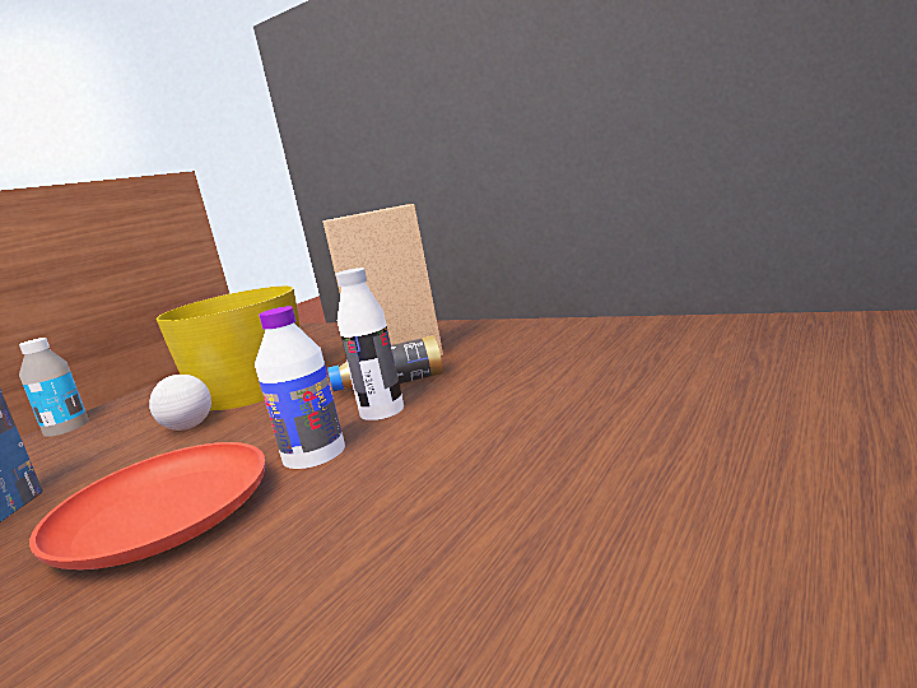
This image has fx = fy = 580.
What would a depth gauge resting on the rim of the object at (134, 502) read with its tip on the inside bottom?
1.9 cm.
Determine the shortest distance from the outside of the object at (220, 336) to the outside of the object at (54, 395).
13.8 cm.
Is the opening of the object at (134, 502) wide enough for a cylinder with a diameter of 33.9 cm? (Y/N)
N.
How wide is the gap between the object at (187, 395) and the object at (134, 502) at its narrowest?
10.0 cm.
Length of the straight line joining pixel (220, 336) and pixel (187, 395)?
8.2 cm.
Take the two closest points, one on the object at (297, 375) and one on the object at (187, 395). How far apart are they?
16.7 cm.
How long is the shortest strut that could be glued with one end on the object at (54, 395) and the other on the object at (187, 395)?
16.9 cm.
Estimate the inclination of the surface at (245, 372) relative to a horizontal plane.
84°.
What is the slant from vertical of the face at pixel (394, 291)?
0°.
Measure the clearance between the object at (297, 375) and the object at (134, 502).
1.6 cm.
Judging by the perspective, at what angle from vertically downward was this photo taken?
74°.
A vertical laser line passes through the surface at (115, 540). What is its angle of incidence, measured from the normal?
0°.
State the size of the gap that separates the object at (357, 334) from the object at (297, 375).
4.6 cm.
